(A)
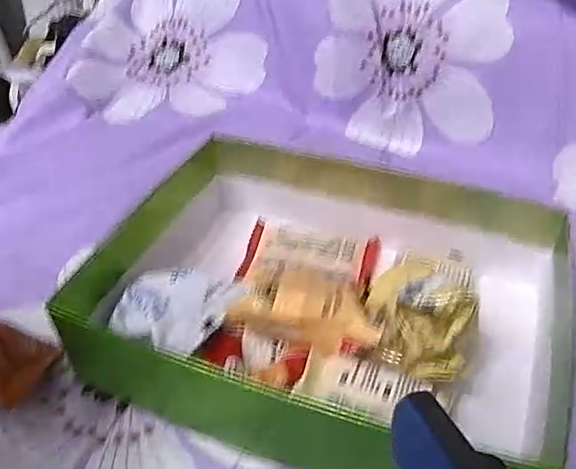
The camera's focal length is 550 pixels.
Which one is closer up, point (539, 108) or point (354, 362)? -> point (354, 362)
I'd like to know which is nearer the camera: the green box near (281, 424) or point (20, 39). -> the green box near (281, 424)
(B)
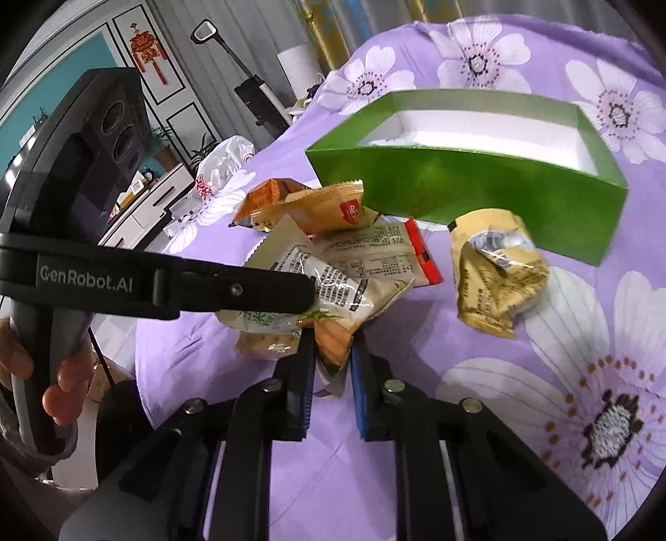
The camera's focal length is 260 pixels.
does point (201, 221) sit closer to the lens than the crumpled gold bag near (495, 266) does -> no
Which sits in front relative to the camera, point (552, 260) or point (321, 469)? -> point (321, 469)
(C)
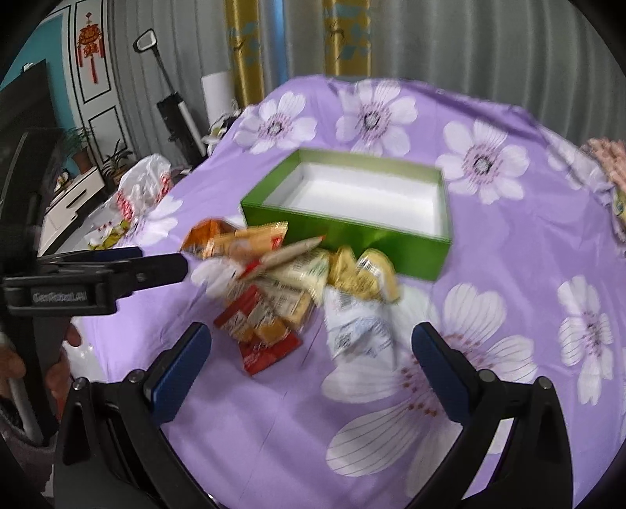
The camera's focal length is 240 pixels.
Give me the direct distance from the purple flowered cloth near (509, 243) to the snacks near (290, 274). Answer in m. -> approx. 0.368 metres
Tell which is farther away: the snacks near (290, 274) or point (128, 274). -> the snacks near (290, 274)
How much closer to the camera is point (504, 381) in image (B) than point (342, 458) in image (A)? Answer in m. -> 0.137 metres
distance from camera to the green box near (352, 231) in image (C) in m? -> approx. 0.271 metres
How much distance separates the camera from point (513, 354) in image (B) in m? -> approx. 0.113 metres
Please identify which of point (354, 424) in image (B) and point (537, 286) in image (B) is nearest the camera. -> point (537, 286) in image (B)
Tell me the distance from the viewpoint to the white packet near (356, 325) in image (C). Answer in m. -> approx. 0.195 metres
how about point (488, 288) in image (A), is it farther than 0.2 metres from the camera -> yes
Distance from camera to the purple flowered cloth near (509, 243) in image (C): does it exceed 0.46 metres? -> no
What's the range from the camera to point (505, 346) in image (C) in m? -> approx. 0.201 metres
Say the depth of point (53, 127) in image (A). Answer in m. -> approx. 0.556 metres
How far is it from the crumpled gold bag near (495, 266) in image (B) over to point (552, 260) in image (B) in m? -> approx. 0.078 metres
